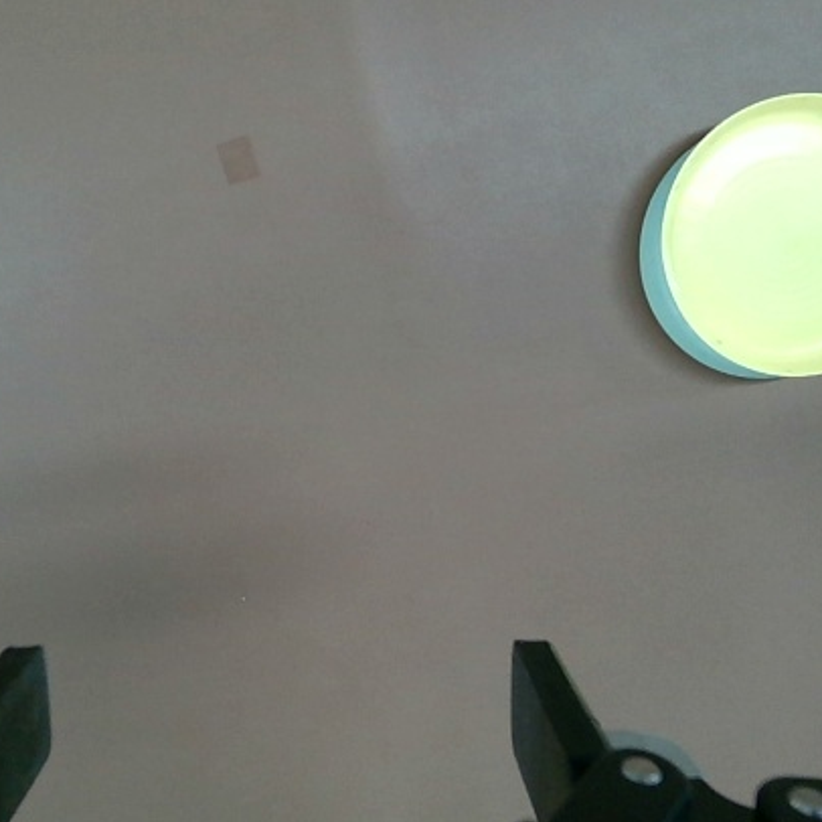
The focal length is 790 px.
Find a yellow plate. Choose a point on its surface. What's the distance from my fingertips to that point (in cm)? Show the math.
Where the fingertips would meet: at (283, 657), depth ≈ 16.4 cm
Yellow plate: at (804, 209), depth ≈ 52.3 cm
Forward = object depth - fingertip depth = 52.3 - 16.4 = 35.9 cm
Right of the fingertips ≈ 32.8 cm
Down from the fingertips ≈ -16.4 cm
Distance = √(forward² + right² + down²) = √(35.9² + 32.8² + (-16.4)²) = 51.3 cm
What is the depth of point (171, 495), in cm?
57.2
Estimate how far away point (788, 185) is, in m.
0.521
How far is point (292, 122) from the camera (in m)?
0.542
